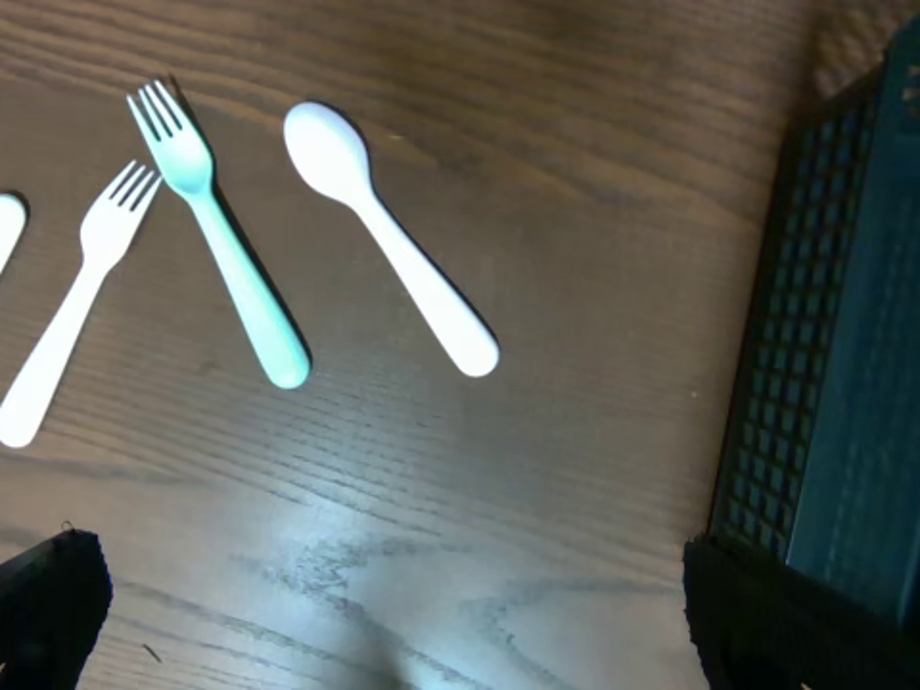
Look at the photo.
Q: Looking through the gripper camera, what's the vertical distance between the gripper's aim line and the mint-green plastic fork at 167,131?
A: up 33 millimetres
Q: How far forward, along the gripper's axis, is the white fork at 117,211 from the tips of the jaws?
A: 236 millimetres
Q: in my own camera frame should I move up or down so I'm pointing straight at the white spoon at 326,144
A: up
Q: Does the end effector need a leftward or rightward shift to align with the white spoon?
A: left
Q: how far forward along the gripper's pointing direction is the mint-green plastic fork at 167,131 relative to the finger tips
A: 250 millimetres
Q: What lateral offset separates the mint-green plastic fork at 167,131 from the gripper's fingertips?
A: left 109 millimetres
